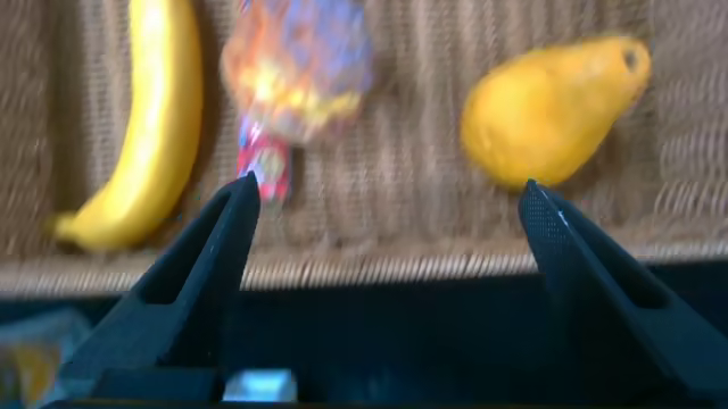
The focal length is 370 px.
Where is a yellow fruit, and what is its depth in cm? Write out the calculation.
Location: (547, 103)
Edges: (511, 60), (601, 141)
Apparent size = sqrt((601 - 511)**2 + (141 - 60)**2) = 121 px
Actual size ~ 5.6 cm
Depth = focal length * actual size / apparent size = 370 * 5.6 / 121 = 17.1 cm
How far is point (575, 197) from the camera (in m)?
0.222
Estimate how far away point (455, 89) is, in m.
0.226
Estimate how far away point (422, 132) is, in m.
0.227
